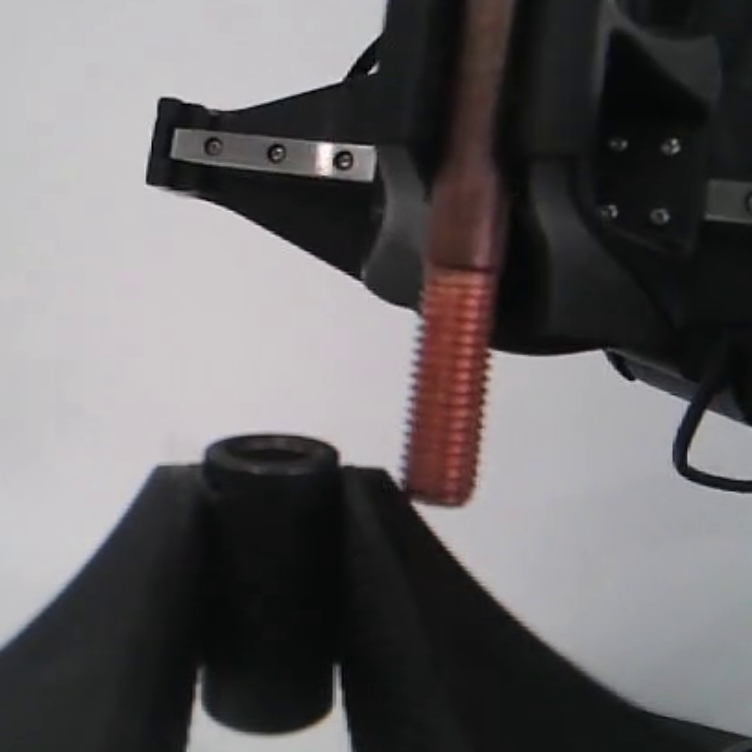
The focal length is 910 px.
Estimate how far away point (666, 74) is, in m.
0.144
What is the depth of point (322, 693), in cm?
10.5
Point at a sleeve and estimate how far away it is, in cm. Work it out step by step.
Location: (272, 575)
Edge pixels: (270, 435), (270, 734)
Apparent span = 734 - 435 = 299 px
Physical span ~ 3.3 cm
Distance from the camera = focal length * physical span / apparent span = 910 * 3.3 / 299 = 10.0 cm
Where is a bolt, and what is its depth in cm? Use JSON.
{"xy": [457, 331], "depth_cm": 13.4}
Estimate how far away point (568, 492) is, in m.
0.664
